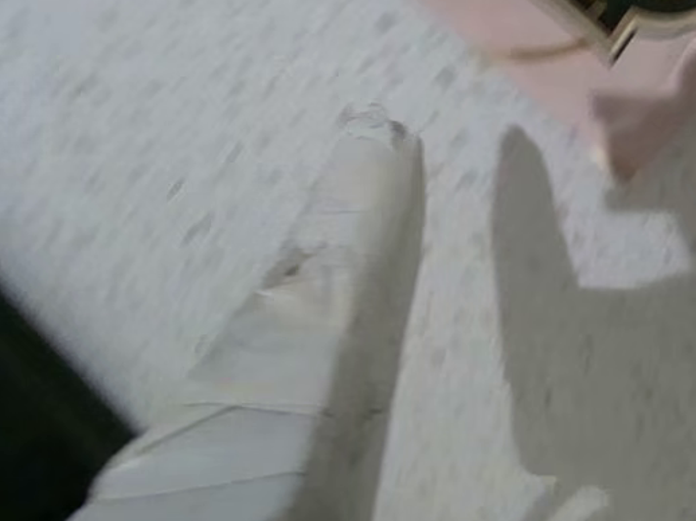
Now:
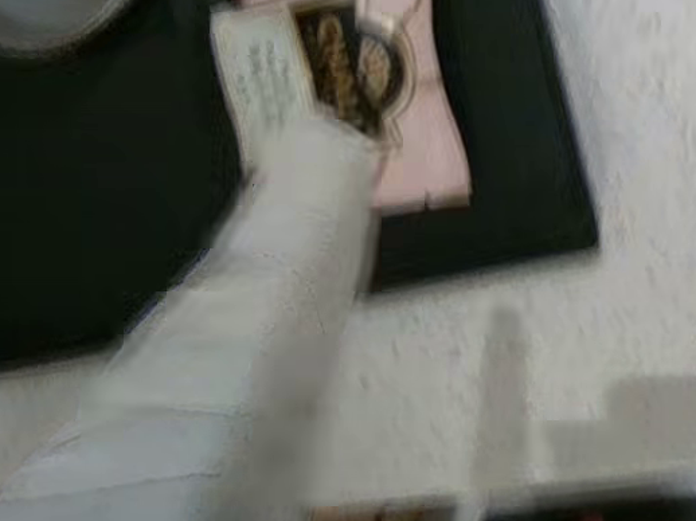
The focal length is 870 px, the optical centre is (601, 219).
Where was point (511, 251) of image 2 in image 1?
[69, 475]
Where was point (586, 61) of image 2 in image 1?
[34, 273]
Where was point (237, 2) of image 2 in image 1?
out of view
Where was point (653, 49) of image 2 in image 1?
[93, 246]
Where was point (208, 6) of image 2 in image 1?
out of view
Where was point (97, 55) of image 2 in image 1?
out of view
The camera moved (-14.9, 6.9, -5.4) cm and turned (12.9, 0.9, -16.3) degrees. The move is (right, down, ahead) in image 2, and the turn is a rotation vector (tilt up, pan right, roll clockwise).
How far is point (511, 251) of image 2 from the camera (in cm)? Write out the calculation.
In image 1: (69, 475)
Lens distortion: small
With the camera's turn undone = (69, 475) rotated by (-12.9, -0.9, 16.3) degrees = (-76, 524)
Parallax in x = -76 - 511 = -587 px
Pixels from centre = -76 - 601 = -677 px
Depth = (focal length * move right - pixels from centre * move ahead) / parallax = (870 * (-14.9) - (-677) * (-5.4)) / (-587) = (-12963 - 3655.8) / (-587) = -16618.8 / (-587) = 28.3 cm
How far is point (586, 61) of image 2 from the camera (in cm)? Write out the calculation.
In image 1: (34, 273)
Lens distortion: small
With the camera's turn undone = (34, 273) rotated by (-12.9, -0.9, 16.3) degrees = (-17, 303)
Parallax in x = -17 - 586 = -603 px
Pixels from centre = -17 - 601 = -618 px
Depth = (focal length * move right - pixels from centre * move ahead) / parallax = (870 * (-14.9) - (-618) * (-5.4)) / (-603) = (-12963 - 3337.2) / (-603) = -16300.2 / (-603) = 27.0 cm
